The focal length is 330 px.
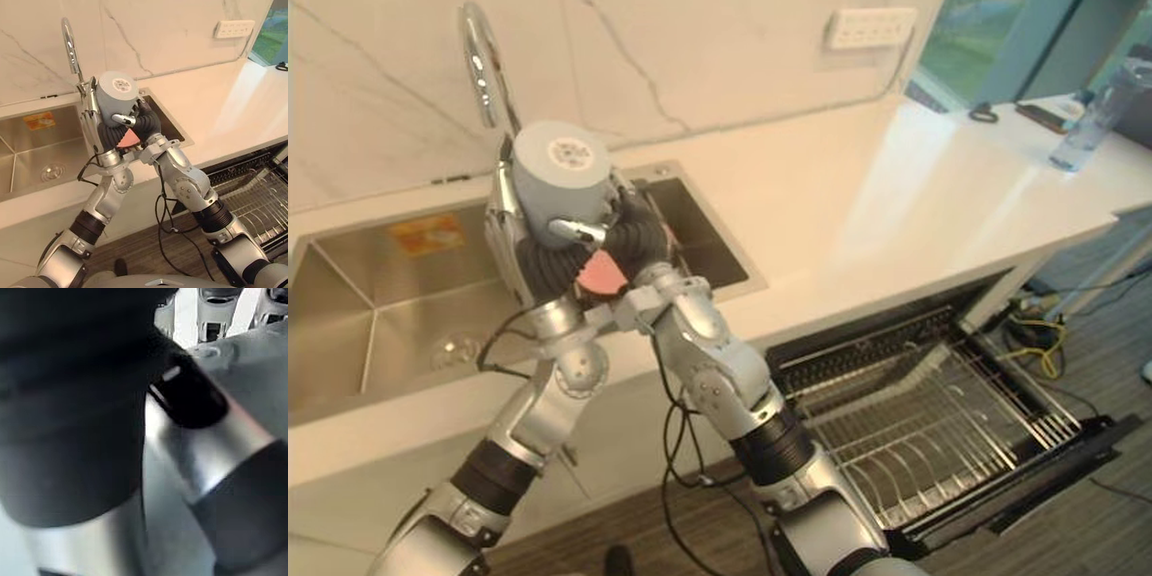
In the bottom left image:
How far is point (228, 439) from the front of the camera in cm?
7.0

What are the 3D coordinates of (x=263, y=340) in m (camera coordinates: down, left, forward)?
(-0.029, -0.038, 0.105)

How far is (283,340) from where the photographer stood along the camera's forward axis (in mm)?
103

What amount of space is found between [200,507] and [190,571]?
25 mm

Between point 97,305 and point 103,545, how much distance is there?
46 millimetres

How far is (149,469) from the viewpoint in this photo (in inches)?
3.33

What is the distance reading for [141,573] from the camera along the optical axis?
2.97 inches

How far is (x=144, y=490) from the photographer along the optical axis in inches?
3.35

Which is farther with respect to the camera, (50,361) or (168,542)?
(168,542)

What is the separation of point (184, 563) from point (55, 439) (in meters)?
0.055

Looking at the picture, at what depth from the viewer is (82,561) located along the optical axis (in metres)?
0.068

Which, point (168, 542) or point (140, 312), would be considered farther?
point (168, 542)

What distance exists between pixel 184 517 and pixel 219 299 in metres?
0.088

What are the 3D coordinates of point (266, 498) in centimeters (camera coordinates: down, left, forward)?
(1.3, -2.4, 6.6)

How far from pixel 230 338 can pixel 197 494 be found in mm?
63

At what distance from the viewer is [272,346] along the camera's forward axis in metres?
0.102

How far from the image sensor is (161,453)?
0.078 meters

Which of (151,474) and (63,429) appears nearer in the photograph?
(63,429)

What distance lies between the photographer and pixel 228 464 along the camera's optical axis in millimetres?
69

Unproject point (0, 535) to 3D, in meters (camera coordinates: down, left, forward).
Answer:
(0.028, 0.039, 0.090)
